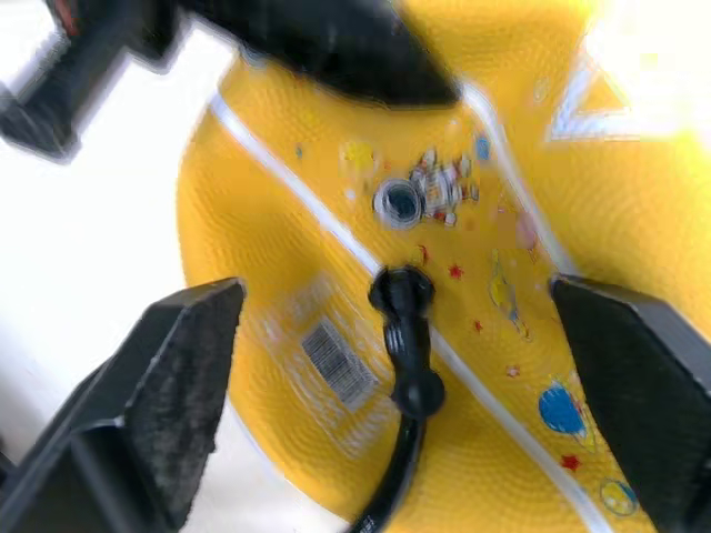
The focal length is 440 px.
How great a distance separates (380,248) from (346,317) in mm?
25

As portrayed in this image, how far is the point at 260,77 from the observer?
0.398 ft

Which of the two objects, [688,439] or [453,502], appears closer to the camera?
[688,439]

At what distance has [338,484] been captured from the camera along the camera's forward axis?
0.397 feet

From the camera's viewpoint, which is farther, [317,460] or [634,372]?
[317,460]

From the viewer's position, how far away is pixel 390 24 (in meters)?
0.10

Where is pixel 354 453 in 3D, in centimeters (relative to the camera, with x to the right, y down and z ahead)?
(-0.1, 5.6, 12.6)

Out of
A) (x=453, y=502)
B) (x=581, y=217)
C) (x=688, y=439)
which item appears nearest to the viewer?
(x=688, y=439)

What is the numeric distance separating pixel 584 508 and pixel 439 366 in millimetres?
50

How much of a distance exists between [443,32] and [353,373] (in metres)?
0.10

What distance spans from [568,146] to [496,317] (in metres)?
0.05

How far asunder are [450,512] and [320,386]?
5.0 cm

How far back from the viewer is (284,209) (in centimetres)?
13.7

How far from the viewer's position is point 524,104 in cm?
9.9

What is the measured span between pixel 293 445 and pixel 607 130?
0.11 m

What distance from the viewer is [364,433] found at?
0.13 meters

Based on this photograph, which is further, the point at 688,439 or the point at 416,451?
the point at 416,451

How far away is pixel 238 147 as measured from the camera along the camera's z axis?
129 mm

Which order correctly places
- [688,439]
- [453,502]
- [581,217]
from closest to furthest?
1. [688,439]
2. [581,217]
3. [453,502]

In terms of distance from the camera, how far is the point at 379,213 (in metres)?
0.14

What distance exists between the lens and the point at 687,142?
80 millimetres

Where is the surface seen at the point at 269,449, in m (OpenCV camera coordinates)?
(-0.026, 0.055, 0.128)

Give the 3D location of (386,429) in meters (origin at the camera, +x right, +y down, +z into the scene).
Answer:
(0.009, 0.050, 0.129)
